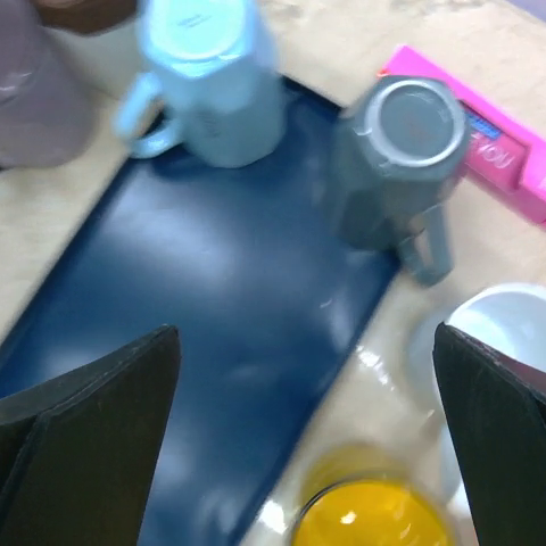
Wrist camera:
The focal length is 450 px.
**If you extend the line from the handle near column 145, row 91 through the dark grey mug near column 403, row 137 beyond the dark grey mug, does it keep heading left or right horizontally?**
Right

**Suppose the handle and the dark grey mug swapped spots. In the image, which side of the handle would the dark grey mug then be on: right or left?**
Left

